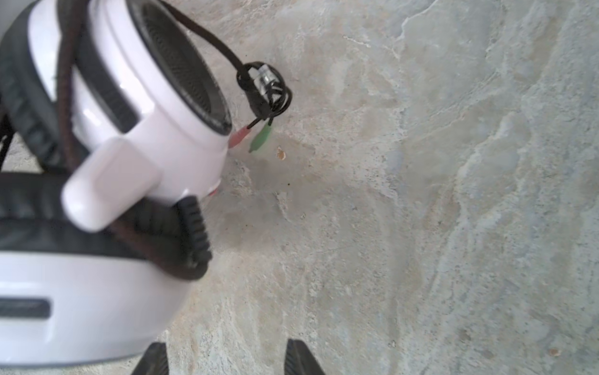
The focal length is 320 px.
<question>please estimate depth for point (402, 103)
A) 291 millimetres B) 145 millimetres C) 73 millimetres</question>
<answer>A) 291 millimetres</answer>
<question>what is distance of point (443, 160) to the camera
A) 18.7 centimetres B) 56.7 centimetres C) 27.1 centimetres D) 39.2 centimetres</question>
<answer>C) 27.1 centimetres</answer>
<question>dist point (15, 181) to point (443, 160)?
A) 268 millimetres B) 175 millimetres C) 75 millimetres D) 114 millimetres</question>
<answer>A) 268 millimetres</answer>
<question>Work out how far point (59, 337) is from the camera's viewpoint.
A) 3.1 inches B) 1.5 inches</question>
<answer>A) 3.1 inches</answer>
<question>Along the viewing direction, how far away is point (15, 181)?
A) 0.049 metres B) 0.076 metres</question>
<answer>B) 0.076 metres</answer>
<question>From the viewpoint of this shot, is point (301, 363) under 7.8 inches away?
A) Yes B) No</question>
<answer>A) Yes</answer>
